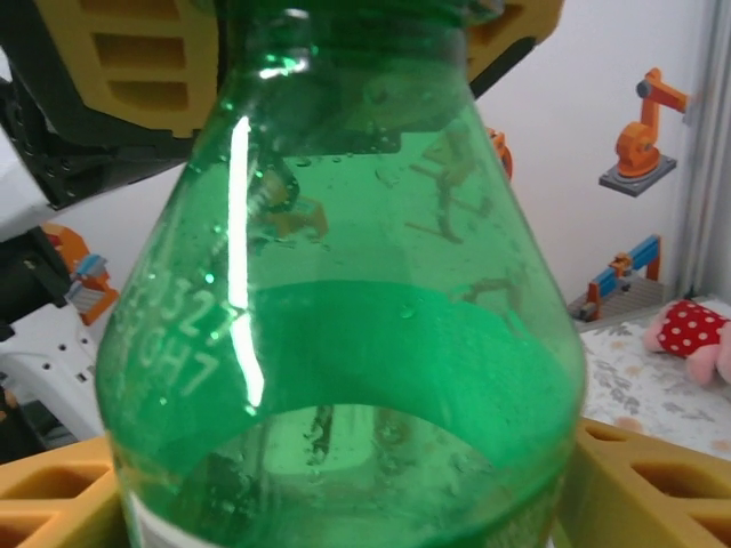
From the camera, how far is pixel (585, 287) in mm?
roughly 777 millimetres
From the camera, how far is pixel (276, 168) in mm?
roughly 59 millimetres
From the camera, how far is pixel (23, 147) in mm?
roughly 202 millimetres
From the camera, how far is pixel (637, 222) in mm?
roughly 734 millimetres
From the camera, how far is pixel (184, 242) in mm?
roughly 60 millimetres
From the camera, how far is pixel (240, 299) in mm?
roughly 55 millimetres
